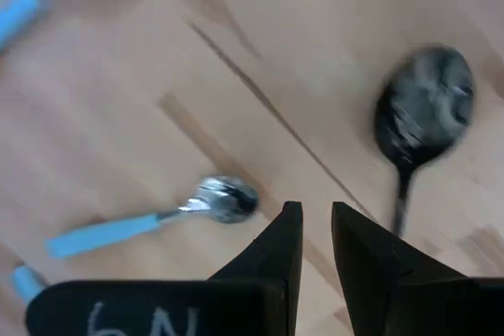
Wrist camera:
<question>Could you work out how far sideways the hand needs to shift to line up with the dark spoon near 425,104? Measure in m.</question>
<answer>Right: 0.041 metres.</answer>
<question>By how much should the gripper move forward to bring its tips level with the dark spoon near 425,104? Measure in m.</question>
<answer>Approximately 0.025 metres.</answer>
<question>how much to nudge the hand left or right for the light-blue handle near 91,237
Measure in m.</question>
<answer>Left: 0.139 metres.</answer>
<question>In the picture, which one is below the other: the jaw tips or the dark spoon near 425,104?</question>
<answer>The jaw tips.</answer>
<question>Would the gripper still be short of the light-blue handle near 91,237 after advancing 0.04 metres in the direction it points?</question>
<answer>Yes.</answer>
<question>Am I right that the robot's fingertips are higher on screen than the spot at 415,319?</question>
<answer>Yes.</answer>
